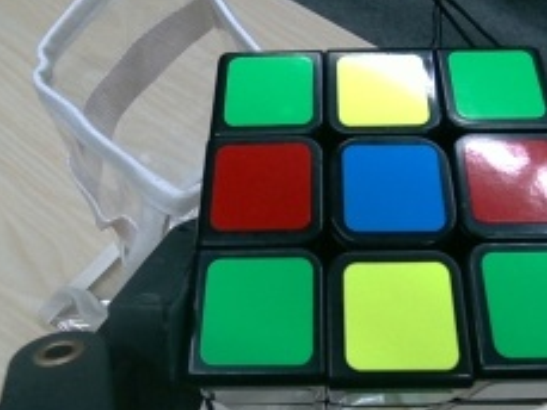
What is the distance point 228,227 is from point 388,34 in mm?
1598

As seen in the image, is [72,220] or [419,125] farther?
[72,220]

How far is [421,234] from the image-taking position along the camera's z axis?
0.205 feet

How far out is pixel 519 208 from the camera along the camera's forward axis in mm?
62

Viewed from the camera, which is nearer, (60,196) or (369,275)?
(369,275)

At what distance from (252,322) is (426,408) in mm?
32

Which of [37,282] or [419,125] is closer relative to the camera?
[419,125]

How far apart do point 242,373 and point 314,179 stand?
1.00 inches

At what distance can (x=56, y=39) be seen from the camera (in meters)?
0.225

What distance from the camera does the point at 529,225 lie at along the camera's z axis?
61 mm

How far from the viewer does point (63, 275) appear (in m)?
0.359

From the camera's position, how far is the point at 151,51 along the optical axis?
25.9 centimetres

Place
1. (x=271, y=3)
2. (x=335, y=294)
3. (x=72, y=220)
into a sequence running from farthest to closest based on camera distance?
(x=271, y=3) > (x=72, y=220) > (x=335, y=294)

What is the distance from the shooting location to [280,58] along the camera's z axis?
0.078 metres

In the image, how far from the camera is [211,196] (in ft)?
0.224

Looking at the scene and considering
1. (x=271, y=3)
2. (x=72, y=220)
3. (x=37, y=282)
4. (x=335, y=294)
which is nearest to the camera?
(x=335, y=294)

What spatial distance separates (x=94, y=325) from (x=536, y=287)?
1.030ft

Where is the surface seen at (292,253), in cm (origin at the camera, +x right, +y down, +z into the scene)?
(0.2, 0.6, 6.3)

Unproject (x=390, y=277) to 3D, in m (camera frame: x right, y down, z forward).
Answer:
(0.014, 0.009, 0.060)

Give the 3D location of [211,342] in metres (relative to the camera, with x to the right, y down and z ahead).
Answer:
(-0.007, 0.016, 0.061)

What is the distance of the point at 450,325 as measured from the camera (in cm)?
5.7

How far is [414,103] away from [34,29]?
0.506m

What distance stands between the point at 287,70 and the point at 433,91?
2.1 cm
